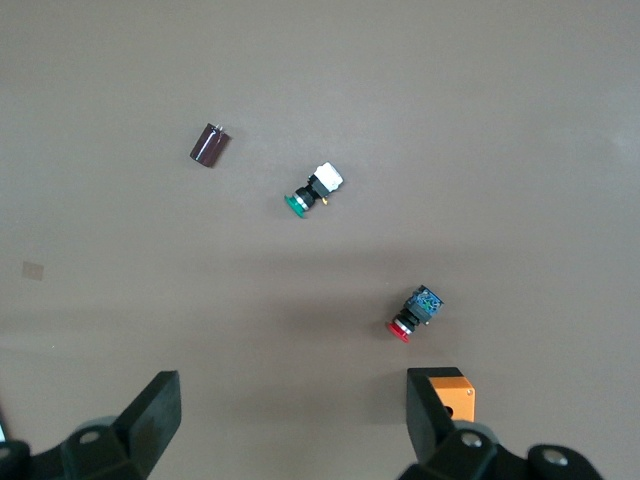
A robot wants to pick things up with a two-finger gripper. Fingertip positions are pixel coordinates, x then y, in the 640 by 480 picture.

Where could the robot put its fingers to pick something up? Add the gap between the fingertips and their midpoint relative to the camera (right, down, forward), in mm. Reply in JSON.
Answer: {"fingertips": [[195, 136], [227, 156]], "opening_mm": 51, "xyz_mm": [-150, -129, 523]}

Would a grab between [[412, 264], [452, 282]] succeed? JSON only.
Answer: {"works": false, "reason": "misses"}

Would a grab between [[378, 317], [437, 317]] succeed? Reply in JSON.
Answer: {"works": true}

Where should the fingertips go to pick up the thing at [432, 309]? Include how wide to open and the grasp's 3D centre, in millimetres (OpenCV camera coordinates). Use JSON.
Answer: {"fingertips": [[389, 307], [428, 326]], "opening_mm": 63, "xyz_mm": [123, 108, 553]}

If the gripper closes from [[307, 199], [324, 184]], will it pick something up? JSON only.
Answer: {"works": false, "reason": "too_narrow"}

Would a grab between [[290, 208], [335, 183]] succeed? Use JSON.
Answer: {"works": false, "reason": "finger_hits_object"}

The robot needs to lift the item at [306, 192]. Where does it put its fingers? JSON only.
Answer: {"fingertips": [[300, 175], [331, 207]]}

